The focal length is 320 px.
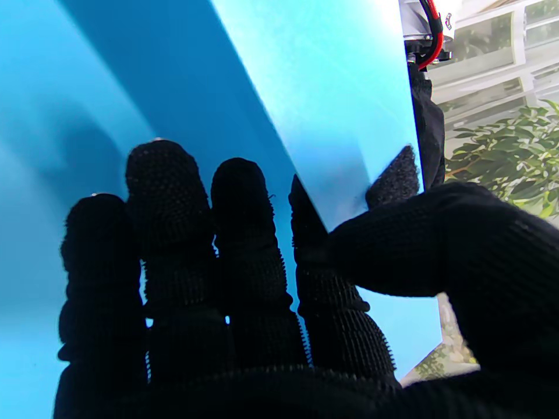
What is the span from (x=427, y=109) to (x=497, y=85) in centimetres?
64.8

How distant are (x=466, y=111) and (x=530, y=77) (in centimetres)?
13.5

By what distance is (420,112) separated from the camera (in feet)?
0.771

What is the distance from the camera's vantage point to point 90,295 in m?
0.088

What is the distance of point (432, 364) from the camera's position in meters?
0.453

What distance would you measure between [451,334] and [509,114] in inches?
18.40

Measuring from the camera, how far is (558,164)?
0.545 m

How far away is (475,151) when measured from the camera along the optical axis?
64.8 centimetres

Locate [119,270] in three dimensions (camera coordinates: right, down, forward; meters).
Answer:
(-0.047, 0.018, 0.090)

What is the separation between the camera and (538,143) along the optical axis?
23.32 inches

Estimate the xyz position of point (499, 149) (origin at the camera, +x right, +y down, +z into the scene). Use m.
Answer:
(0.405, -0.112, 0.624)

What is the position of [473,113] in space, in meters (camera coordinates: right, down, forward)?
(0.410, -0.205, 0.714)

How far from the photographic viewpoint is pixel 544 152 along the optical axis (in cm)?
57.3

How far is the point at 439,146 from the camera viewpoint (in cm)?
24.8

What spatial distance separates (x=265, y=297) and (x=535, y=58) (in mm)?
918

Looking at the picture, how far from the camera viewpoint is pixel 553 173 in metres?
0.540
